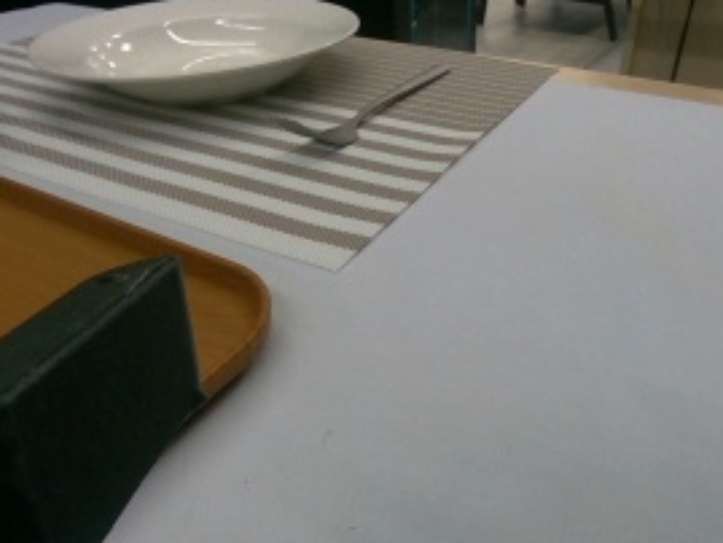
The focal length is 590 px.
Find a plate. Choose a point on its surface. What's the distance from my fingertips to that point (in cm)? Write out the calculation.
Where the fingertips would meet: at (486, 318), depth ≈ 11.2 cm
Plate: at (192, 49), depth ≈ 45.2 cm
Ahead = object depth − fingertip depth = 45.2 − 11.2 = 34.0 cm
Right of the fingertips ≈ -20.1 cm
Down from the fingertips ≈ -18.9 cm
Total distance = √(ahead² + right² + down²) = √(34.0² + (-20.1)² + (-18.9)²) = 43.8 cm
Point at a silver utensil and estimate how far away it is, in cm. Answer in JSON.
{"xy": [339, 135], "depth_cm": 33.8}
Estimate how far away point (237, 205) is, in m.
0.28
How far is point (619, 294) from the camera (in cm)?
22.0
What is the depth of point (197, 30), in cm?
46.0
